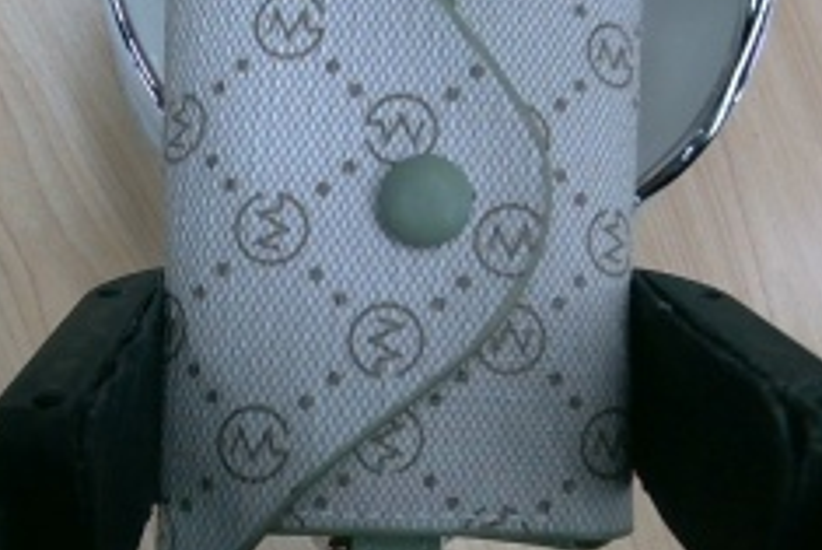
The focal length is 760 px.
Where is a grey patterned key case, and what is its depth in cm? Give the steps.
Pixel: (397, 169)
Edges: (171, 214), (626, 222)
Size in the image = sqrt((626 - 171)**2 + (222 - 214)**2) = 455 px
Real size ~ 5.1 cm
Distance from the camera = focal length * real size / size in the image = 760 * 5.1 / 455 = 8.5 cm
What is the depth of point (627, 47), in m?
0.086
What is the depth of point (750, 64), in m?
0.137
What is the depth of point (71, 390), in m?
0.067
